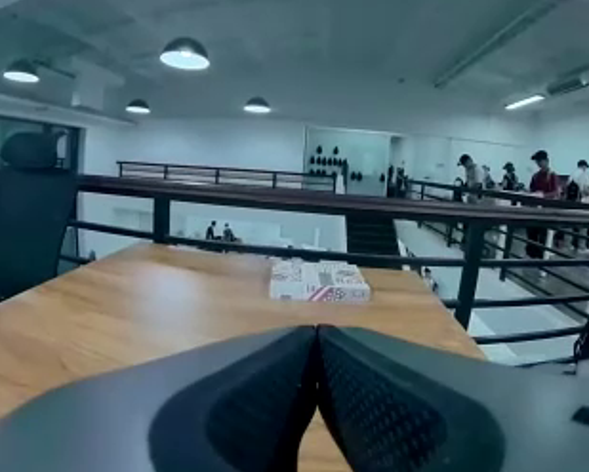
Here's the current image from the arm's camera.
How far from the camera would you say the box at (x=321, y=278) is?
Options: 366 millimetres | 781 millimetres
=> 781 millimetres
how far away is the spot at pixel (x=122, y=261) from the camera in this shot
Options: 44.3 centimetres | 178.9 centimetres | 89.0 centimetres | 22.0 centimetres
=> 89.0 centimetres
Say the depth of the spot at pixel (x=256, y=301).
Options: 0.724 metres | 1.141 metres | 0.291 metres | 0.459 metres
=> 0.724 metres
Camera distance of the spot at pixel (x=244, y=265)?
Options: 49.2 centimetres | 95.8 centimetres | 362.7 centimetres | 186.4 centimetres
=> 95.8 centimetres
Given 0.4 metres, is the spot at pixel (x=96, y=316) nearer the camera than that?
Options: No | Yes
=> No
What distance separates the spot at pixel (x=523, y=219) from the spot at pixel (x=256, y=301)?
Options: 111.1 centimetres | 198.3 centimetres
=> 111.1 centimetres
